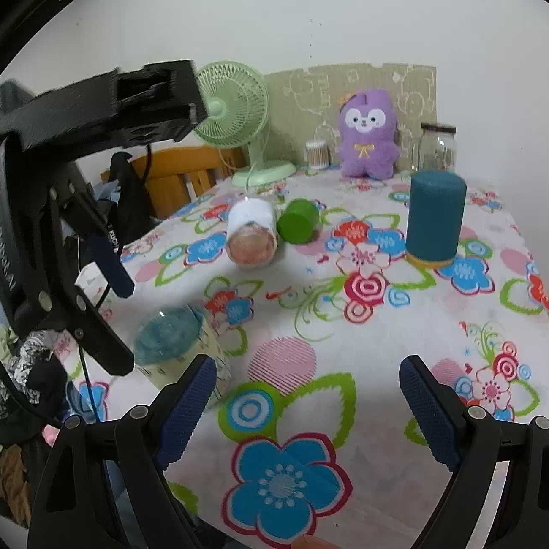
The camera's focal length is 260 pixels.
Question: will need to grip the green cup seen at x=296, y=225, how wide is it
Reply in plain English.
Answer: The green cup seen at x=296, y=225: about 0.05 m.

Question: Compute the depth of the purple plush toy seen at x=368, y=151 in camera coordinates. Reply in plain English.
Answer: Maybe 0.49 m.

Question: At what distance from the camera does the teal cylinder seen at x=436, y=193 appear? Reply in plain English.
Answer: It's about 0.23 m away.

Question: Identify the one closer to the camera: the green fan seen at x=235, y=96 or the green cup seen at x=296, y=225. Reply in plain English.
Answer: The green cup, it seems.

